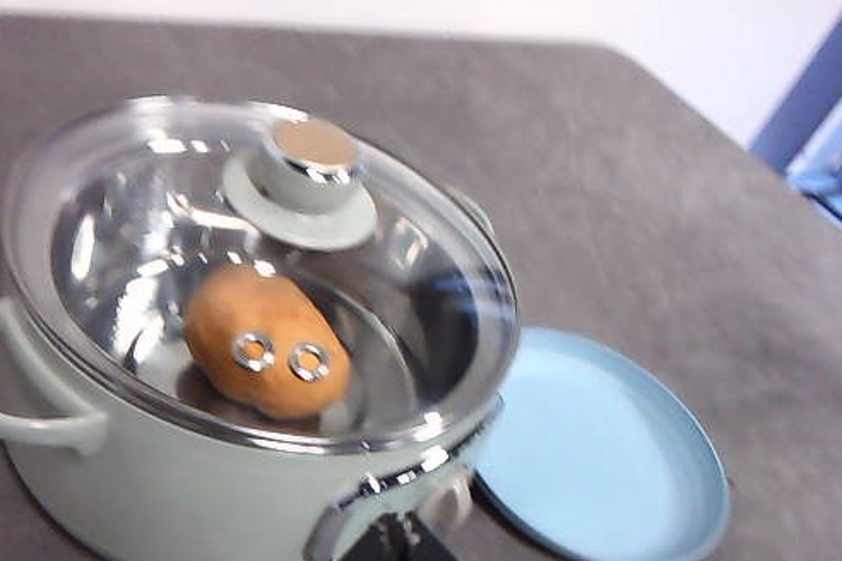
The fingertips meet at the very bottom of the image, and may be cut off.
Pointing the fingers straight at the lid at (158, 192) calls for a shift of 0.127 meters to the left and 0.022 meters up.
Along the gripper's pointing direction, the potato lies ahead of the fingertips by 0.258 meters.
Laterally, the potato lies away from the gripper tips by 0.077 meters to the left.
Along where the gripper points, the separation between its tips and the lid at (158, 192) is 0.307 meters.
